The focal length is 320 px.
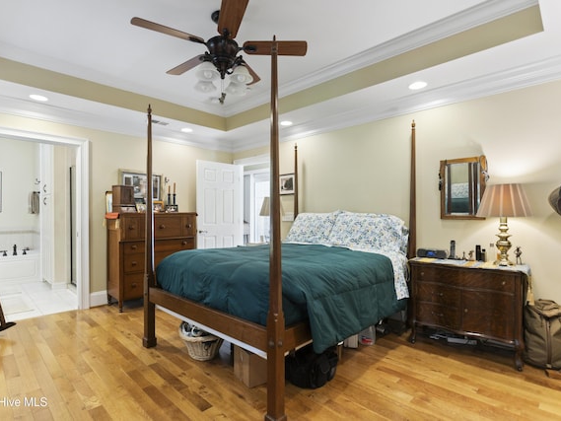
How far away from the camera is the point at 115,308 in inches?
162

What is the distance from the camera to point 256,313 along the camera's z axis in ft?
6.66

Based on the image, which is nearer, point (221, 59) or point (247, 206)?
point (221, 59)

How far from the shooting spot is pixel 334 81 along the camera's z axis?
3544mm

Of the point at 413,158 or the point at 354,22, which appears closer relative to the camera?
the point at 354,22

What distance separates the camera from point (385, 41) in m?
2.96

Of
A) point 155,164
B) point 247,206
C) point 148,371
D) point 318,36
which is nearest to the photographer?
point 148,371

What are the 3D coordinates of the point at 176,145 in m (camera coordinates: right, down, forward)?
(-1.63, -1.02, 5.07)

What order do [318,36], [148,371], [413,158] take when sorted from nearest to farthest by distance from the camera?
1. [148,371]
2. [318,36]
3. [413,158]

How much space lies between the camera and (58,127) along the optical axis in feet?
12.8

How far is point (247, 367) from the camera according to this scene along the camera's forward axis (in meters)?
2.25

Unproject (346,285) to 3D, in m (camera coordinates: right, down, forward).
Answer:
(0.48, 0.54, 2.36)

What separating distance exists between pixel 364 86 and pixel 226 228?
10.3 feet

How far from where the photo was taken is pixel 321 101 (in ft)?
12.0

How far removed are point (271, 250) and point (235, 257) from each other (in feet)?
2.81

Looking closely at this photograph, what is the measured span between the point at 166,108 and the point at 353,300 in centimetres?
339

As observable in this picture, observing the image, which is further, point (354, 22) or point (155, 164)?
point (155, 164)

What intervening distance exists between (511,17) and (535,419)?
269cm

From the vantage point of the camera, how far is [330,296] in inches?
86.5

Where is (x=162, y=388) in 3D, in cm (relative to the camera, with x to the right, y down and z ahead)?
(-81, 122, 220)

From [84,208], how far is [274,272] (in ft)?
11.0

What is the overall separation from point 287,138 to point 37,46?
3.04m

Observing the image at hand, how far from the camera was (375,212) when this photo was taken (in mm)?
3875
